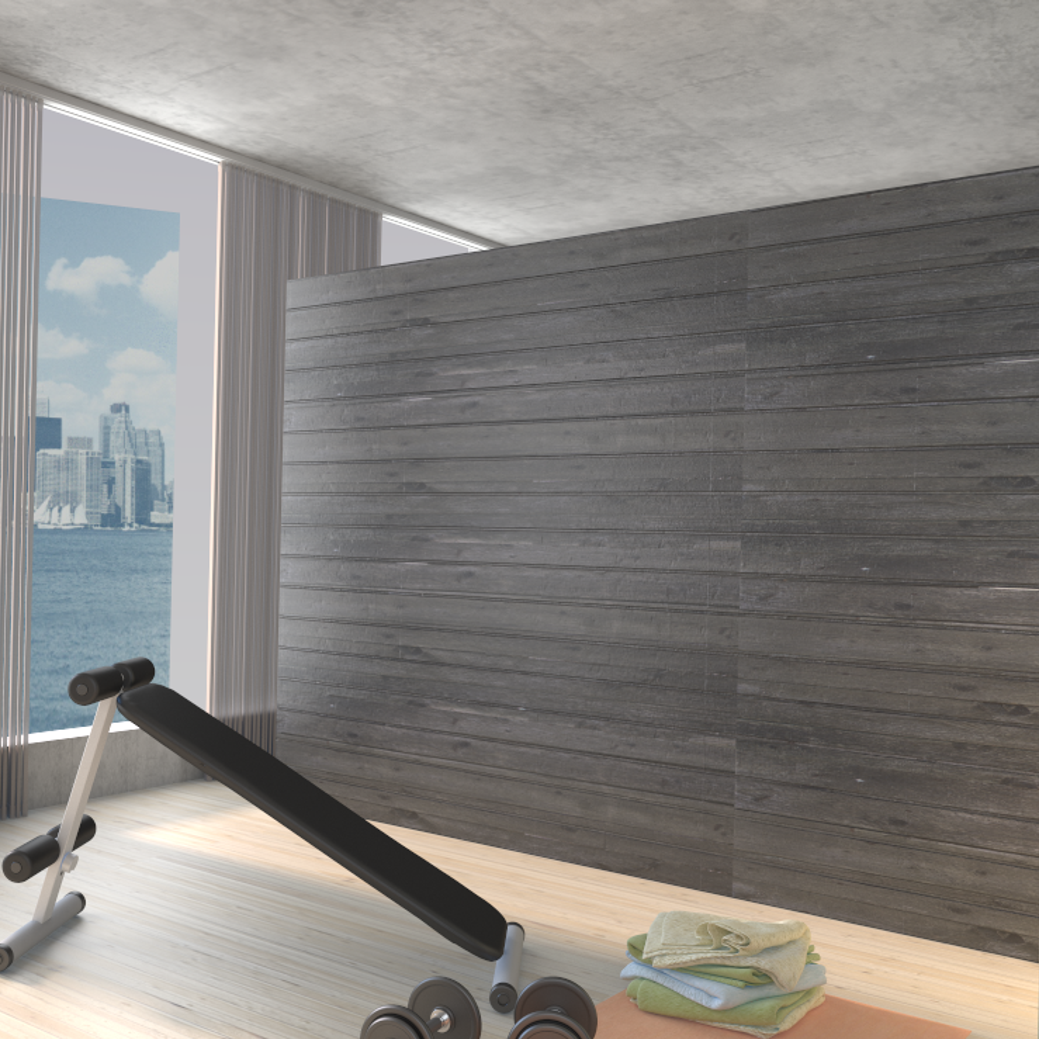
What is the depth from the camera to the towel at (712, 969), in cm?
303.8
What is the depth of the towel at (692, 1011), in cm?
299.0
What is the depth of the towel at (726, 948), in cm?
301.0
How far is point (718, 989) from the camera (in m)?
2.974
